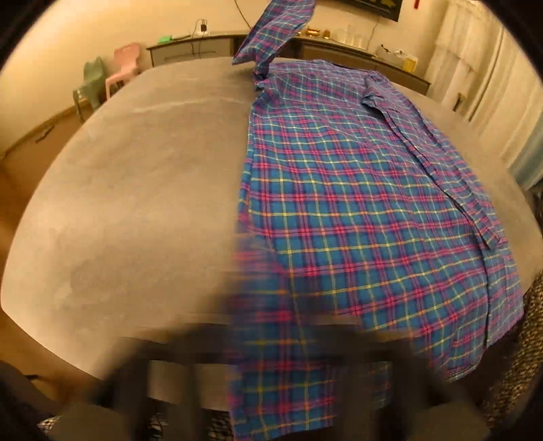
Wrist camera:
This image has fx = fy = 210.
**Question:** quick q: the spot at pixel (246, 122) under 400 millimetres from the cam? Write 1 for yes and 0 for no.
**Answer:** 1

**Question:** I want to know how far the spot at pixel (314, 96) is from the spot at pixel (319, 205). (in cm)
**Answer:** 22.4 centimetres

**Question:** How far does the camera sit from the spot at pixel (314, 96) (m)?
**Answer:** 0.281 metres

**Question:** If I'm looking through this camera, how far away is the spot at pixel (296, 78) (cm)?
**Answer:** 27.3 centimetres

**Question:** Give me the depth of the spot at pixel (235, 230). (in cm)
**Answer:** 14.9 centimetres

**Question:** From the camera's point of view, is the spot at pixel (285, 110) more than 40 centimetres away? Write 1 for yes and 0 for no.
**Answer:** 0

